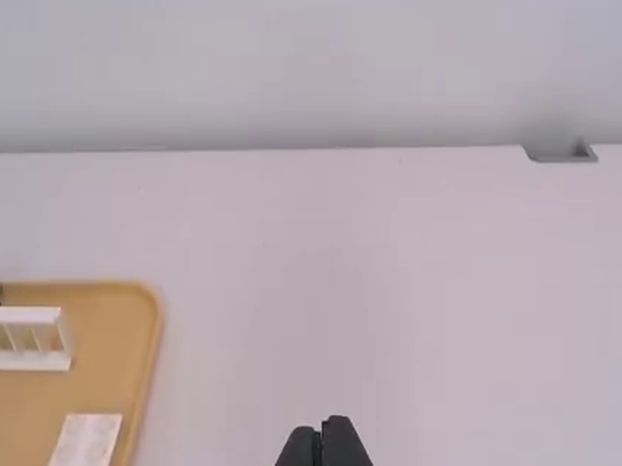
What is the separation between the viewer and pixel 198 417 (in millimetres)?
332

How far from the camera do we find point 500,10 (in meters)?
0.498

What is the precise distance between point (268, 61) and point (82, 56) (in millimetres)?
168

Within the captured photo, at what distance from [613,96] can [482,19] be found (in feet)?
0.534

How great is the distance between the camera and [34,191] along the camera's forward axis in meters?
0.504

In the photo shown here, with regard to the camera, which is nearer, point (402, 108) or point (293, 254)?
point (293, 254)

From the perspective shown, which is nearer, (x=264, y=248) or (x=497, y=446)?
(x=497, y=446)

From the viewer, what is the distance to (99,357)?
0.360 meters

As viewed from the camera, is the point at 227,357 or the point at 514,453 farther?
the point at 227,357

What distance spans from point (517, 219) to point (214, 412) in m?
0.292

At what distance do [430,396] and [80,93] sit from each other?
1.379ft

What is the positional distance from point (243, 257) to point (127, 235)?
100 millimetres

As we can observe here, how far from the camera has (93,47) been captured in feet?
1.682

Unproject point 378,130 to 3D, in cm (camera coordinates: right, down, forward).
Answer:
(6.7, -10.3, 57.2)

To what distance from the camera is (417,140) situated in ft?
1.904

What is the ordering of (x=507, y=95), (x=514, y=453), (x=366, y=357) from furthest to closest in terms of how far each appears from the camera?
1. (x=507, y=95)
2. (x=366, y=357)
3. (x=514, y=453)

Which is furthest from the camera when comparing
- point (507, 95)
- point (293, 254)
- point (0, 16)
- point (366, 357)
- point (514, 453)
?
point (507, 95)

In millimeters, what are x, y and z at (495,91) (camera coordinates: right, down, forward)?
(178, -137, 547)

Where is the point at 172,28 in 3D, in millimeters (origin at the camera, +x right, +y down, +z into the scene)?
(-121, -179, 503)

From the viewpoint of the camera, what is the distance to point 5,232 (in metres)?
0.461

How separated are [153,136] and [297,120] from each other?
0.145 meters

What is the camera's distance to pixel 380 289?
41.0cm

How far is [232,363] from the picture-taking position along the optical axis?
1.185 feet
